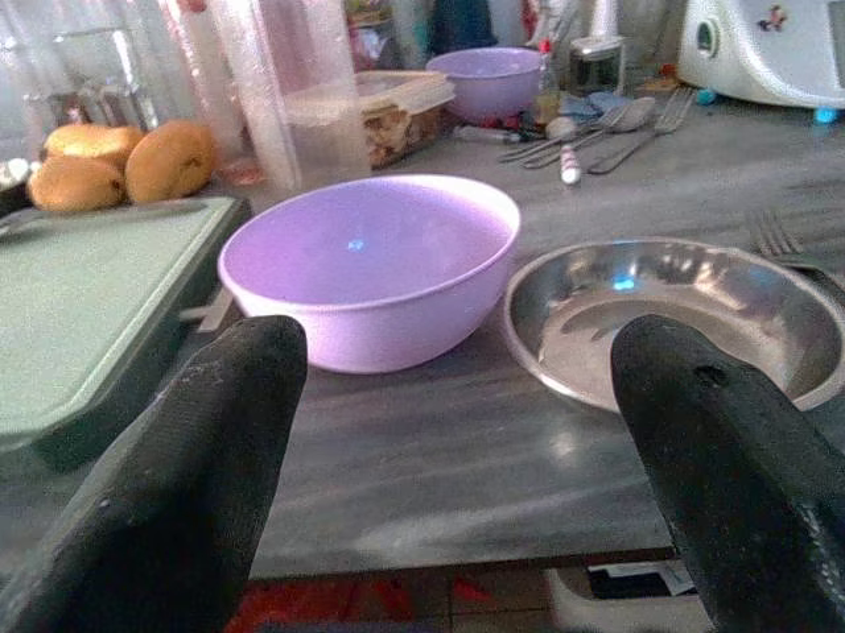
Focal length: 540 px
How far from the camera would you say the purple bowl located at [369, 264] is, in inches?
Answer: Roughly 11.9 inches.
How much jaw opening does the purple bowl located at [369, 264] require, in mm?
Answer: Around 113 millimetres, I'd say.
